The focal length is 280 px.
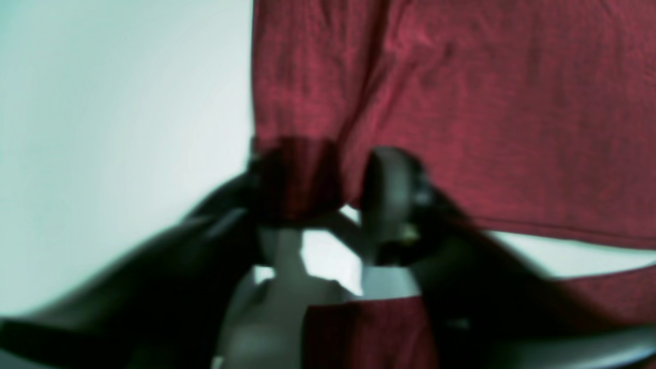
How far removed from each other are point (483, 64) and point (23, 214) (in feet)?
0.72

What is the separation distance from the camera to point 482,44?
0.442 feet

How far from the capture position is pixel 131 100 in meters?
0.12

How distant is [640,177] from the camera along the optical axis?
0.419 ft

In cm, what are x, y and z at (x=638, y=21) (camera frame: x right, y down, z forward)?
(15.5, -8.4, 13.6)

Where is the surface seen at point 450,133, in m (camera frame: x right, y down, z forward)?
(0.053, -0.025, 0.127)

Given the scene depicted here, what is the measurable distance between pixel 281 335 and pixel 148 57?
0.14 metres

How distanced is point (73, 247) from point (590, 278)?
0.22 m

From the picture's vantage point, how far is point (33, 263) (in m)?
0.12

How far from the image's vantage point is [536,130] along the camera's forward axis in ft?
0.43

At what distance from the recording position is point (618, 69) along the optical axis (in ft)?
0.44

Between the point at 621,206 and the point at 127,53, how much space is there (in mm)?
239

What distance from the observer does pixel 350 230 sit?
119 mm

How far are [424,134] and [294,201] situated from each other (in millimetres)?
65

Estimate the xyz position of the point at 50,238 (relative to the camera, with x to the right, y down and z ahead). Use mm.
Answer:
(-120, 22, 116)

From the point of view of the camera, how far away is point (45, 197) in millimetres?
118

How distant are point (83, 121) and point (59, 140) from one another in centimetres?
1.3

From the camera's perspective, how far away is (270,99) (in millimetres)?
120
